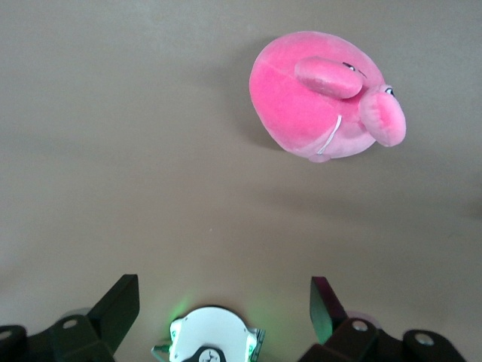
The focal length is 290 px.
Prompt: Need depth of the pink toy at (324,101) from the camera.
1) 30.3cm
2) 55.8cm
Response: 1) 30.3cm

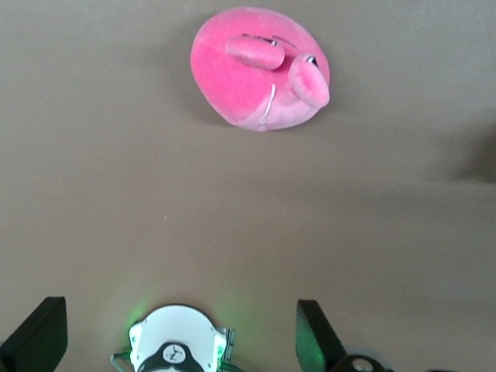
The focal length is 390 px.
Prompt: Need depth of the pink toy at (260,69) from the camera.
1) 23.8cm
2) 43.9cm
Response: 2) 43.9cm

